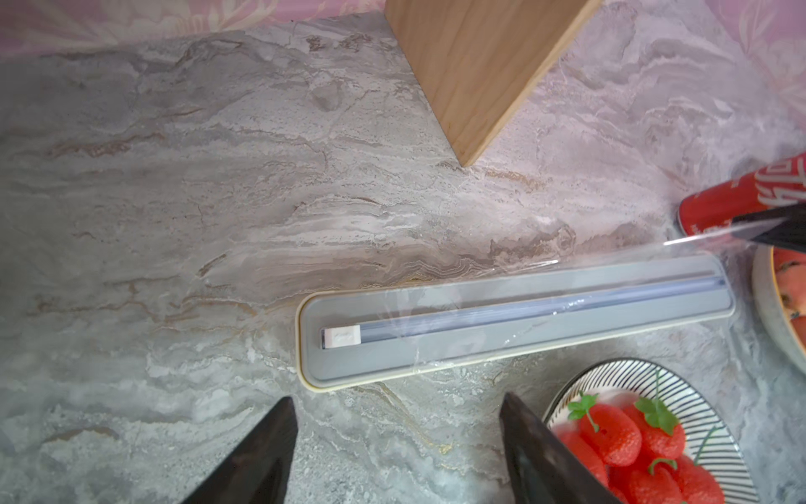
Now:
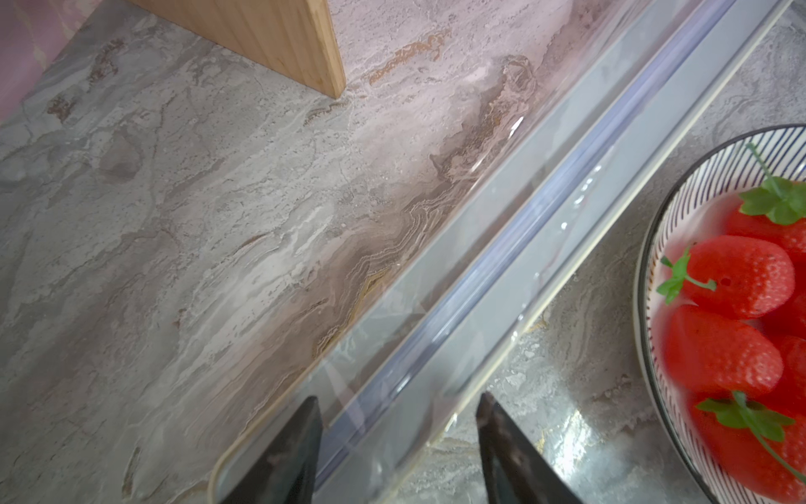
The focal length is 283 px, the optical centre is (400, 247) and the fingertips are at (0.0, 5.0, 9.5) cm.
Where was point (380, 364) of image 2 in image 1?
[426, 313]
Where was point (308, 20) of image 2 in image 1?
[489, 126]
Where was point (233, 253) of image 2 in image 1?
[352, 197]
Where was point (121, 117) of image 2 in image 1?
[342, 76]
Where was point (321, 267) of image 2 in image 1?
[394, 246]
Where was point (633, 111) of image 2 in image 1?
[613, 301]
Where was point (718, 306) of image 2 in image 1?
[592, 443]
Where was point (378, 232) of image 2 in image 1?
[436, 255]
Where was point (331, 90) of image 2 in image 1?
[463, 161]
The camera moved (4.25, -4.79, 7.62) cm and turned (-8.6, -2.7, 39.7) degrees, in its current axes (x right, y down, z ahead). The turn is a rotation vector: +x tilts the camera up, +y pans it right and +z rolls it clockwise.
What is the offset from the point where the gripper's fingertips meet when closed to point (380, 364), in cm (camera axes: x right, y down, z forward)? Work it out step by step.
Match in image 1: (426, 313)
Lens distortion: small
Corrected for the turn = (426, 313) rotated by (8.6, 2.7, -39.7) degrees = (460, 237)
Parallax in y = 237 - 364 = -127 px
Pixels from centre = 237 - 247 = -10 px
Depth = (focal length × move down - pixels from centre × move ahead) / parallax = (283 × (-4.79) - (-10) × 7.62) / (-127) = (-1355.57 - (-76.2)) / (-127) = -1279.37 / (-127) = 10.1 cm
Right of the camera ≈ -0.7 cm
Down from the camera ≈ 3.9 cm
From the fingertips = (right, down, depth) - fingertips = (-0.7, 3.9, 10.1) - (0.0, 5.0, 9.5) = (-0.7, -1.1, 0.6) cm
If I closed now, would that point be between the fingertips? maybe
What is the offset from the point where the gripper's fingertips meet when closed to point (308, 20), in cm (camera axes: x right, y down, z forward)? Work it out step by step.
Match in image 1: (489, 126)
Lens distortion: small, but non-square pixels can throw off triangulation
Depth by eye ≈ 14.5 cm
Right of the camera ≈ -4.7 cm
Down from the camera ≈ -10.9 cm
From the fingertips = (right, down, depth) - fingertips = (-4.7, -10.9, 14.5) - (0.0, 5.0, 9.5) = (-4.7, -15.9, 5.0) cm
If I closed now, would that point be between the fingertips? no
